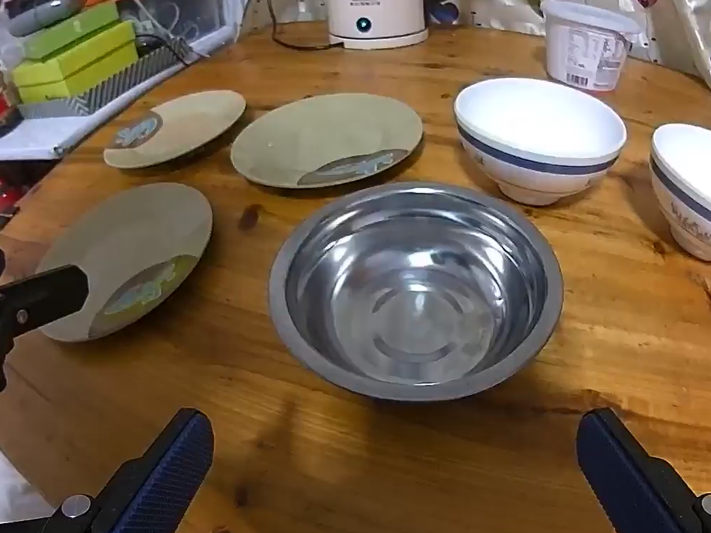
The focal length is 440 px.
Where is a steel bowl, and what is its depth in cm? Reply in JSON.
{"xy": [418, 292], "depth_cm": 22.9}
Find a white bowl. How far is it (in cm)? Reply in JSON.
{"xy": [544, 138], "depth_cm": 28.3}
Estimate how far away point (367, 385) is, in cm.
15.1
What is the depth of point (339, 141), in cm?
33.4
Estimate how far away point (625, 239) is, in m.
0.256
